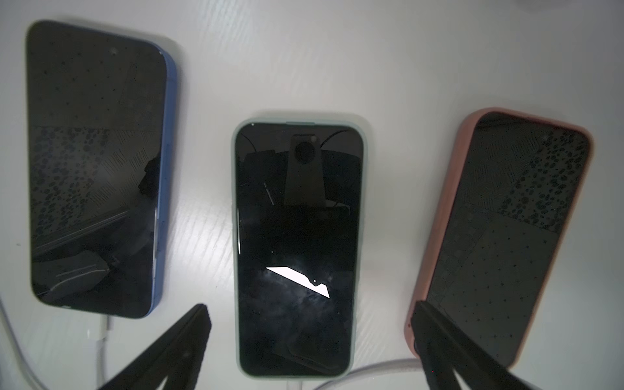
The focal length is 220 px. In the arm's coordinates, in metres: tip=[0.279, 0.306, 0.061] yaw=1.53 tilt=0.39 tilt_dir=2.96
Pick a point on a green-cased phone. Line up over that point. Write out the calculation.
Green-cased phone: pixel (297, 249)
Where the gripper would land: (307, 276)
Gap right in the image ≈ -0.006 m
Gap up in the image ≈ 0.016 m
Image right, in the arm's axes = (cos(yaw), sin(yaw)) = (cos(1.53), sin(1.53)) = (0.041, 0.999)
Image up, in the arm's axes = (-sin(yaw), cos(yaw)) = (-0.999, 0.041)
Move = gap right × image right + gap up × image up = -0.006 × (0.041, 0.999) + 0.016 × (-0.999, 0.041) = (-0.016, -0.005) m
Goal = tip + move = (0.279, 0.306) + (-0.016, -0.005) = (0.263, 0.301) m
Length of the move = √((-0.016)² + (-0.005)²) = 0.017 m
Already lined up (within 0.02 m)? 0.017 < 0.02, so yes
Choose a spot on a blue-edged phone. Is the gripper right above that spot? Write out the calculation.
Blue-edged phone: pixel (95, 169)
Where the gripper would land: (307, 276)
Gap right in the image ≈ -0.118 m
Gap up in the image ≈ 0.059 m
Image right, in the arm's axes = (cos(yaw), sin(yaw)) = (cos(1.53), sin(1.53)) = (0.041, 0.999)
Image up, in the arm's axes = (-sin(yaw), cos(yaw)) = (-0.999, 0.041)
Move = gap right × image right + gap up × image up = -0.118 × (0.041, 0.999) + 0.059 × (-0.999, 0.041) = (-0.064, -0.115) m
Goal = tip + move = (0.279, 0.306) + (-0.064, -0.115) = (0.215, 0.191) m
Length of the move = √((-0.064)² + (-0.115)²) = 0.132 m
Lined up (within 0.02 m)? 0.132 ≥ 0.02, so no
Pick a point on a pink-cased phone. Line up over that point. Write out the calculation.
Pink-cased phone: pixel (506, 236)
Where the gripper would land: (307, 276)
Gap right in the image ≈ 0.119 m
Gap up in the image ≈ 0.023 m
Image right, in the arm's axes = (cos(yaw), sin(yaw)) = (cos(1.53), sin(1.53)) = (0.041, 0.999)
Image up, in the arm's axes = (-sin(yaw), cos(yaw)) = (-0.999, 0.041)
Move = gap right × image right + gap up × image up = 0.119 × (0.041, 0.999) + 0.023 × (-0.999, 0.041) = (-0.018, 0.120) m
Goal = tip + move = (0.279, 0.306) + (-0.018, 0.120) = (0.261, 0.426) m
Length of the move = √((-0.018)² + 0.120²) = 0.121 m
Already lined up (within 0.02 m)? 0.121 ≥ 0.02, so no
